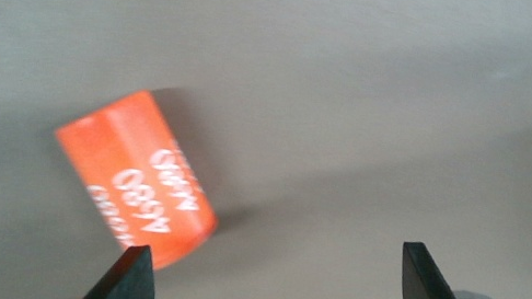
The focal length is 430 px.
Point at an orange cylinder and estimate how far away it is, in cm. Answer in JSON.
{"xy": [122, 148], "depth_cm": 19.8}
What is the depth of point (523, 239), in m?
0.29
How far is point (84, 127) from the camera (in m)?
0.19
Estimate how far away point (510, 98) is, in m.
0.28
